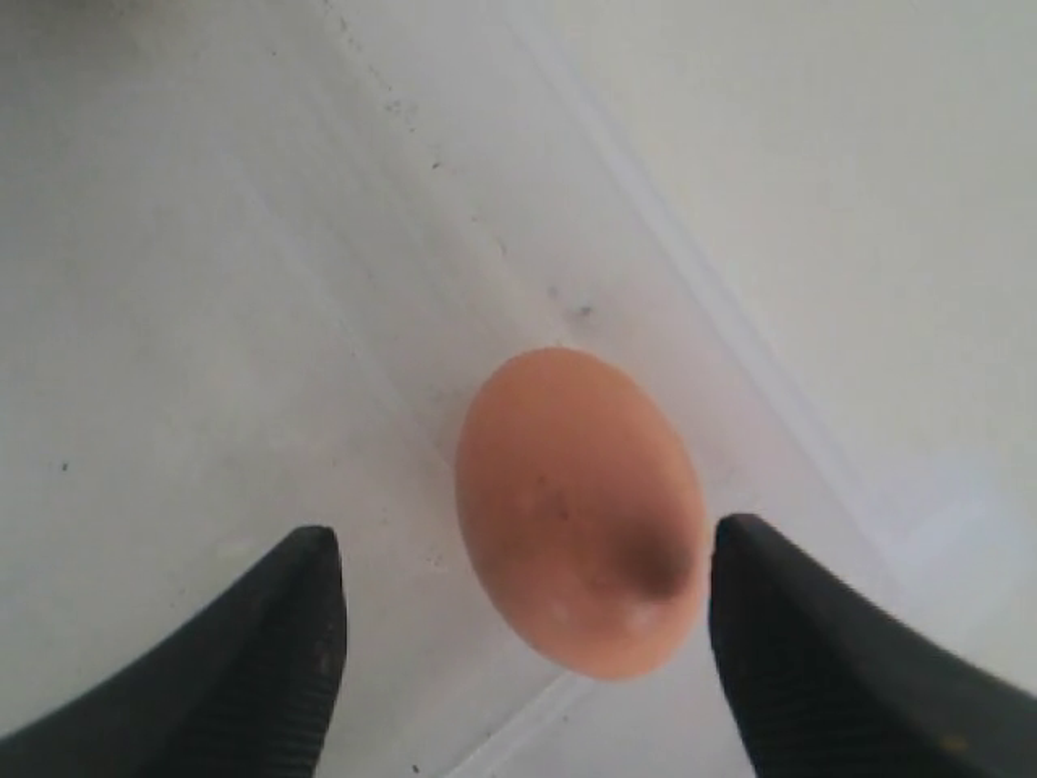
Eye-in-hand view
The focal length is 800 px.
**So how far away from us is the brown egg @ 580,511 in this picture? Give it in centimeters. Digits only.**
12.7

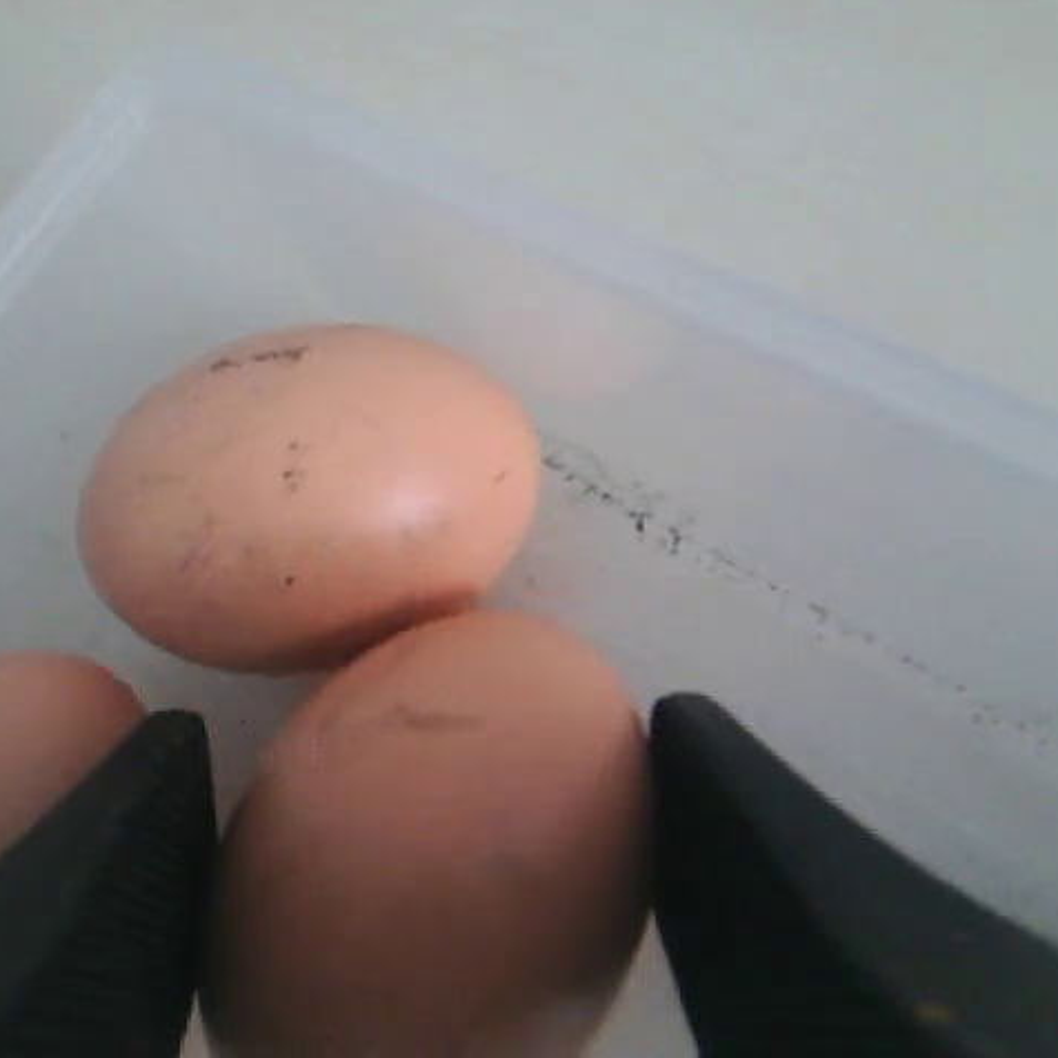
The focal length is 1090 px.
**So how far away from us is the brown egg @ 318,490 in this picture? Give it in centimeters. Digits only.**
11.4

